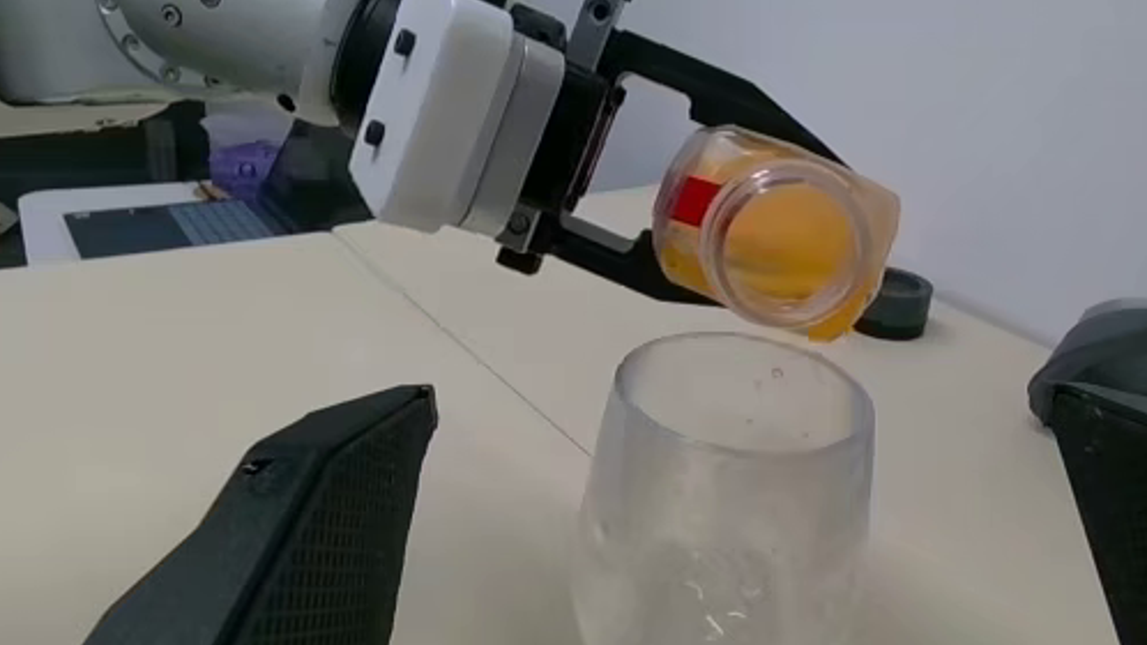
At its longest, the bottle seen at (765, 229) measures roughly 5.8 centimeters.
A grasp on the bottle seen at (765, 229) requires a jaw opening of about 4.1 centimeters.
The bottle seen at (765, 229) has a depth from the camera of 21.1 centimeters.
